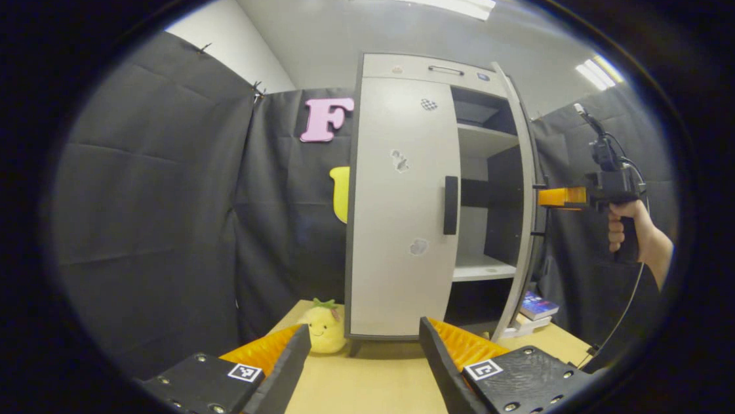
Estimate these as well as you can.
- camera depth of point (x=480, y=293) (cm): 64
- true distance point (x=416, y=163) to point (x=316, y=158) (cm): 69
- point (x=429, y=269) distance from viewpoint (cm): 51
- line length point (x=429, y=269) to point (x=278, y=182) (cm): 90
- dist point (x=233, y=94) to point (x=412, y=65) (cm): 100
